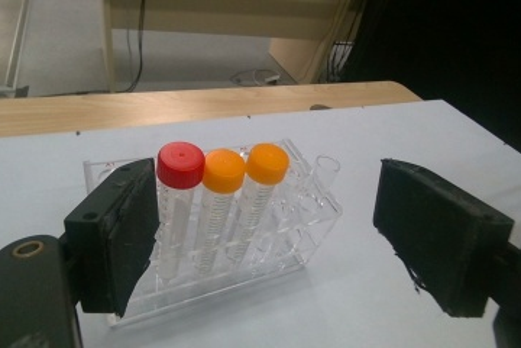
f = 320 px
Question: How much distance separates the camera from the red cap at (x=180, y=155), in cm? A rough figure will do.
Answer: 14 centimetres.

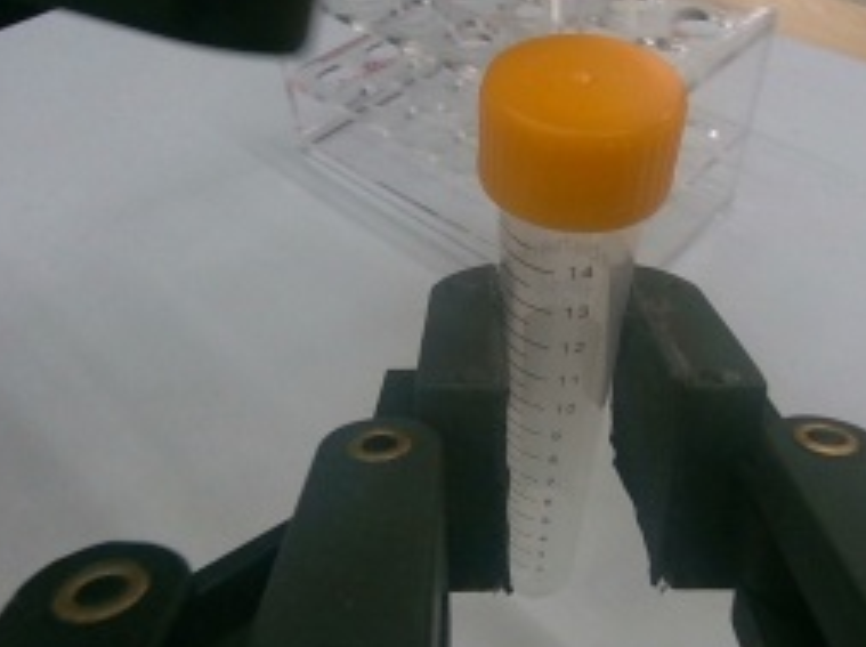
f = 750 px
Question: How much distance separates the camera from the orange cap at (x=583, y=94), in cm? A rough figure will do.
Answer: 7 centimetres.

